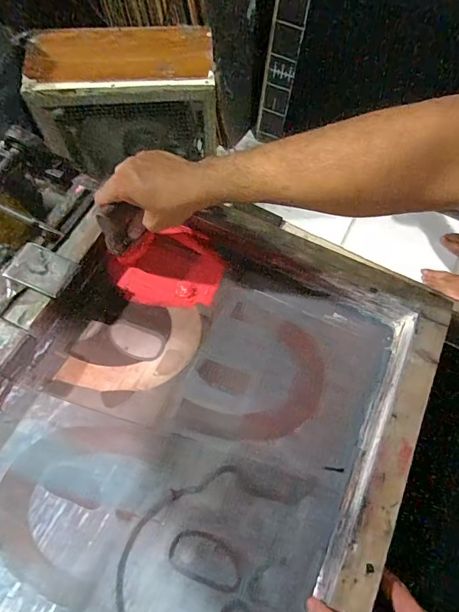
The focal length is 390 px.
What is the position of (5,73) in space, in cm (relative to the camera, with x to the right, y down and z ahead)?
(-53.9, -56.0, 93.2)

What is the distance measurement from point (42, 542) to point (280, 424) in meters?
0.276

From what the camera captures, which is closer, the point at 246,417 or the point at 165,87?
the point at 246,417

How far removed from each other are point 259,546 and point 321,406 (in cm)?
16.3

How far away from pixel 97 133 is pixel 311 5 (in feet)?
2.480

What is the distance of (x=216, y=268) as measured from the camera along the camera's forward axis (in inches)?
20.46

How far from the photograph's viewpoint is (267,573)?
392 mm

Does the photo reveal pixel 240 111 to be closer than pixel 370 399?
No

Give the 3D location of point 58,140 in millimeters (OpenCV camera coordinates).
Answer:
(-469, -456, 1063)

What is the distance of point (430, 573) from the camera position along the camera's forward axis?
0.445 meters

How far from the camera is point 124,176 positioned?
0.409 metres

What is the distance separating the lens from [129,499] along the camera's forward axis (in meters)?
0.411

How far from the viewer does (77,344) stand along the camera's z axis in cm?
47.8

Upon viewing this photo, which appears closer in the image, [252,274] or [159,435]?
[159,435]

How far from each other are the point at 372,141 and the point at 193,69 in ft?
2.770

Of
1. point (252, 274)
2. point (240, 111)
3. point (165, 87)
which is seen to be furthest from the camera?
point (240, 111)

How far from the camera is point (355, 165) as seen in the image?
0.312 metres

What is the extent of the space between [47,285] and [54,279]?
0.010 metres

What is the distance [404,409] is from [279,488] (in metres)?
0.161

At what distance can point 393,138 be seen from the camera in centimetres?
29.2

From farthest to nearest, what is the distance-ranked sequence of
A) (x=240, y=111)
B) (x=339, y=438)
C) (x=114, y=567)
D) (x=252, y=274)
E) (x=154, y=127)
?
(x=240, y=111) > (x=154, y=127) > (x=252, y=274) > (x=339, y=438) > (x=114, y=567)

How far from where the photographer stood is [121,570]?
0.383 meters

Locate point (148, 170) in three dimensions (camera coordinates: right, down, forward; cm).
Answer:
(-8.5, -14.3, 40.7)
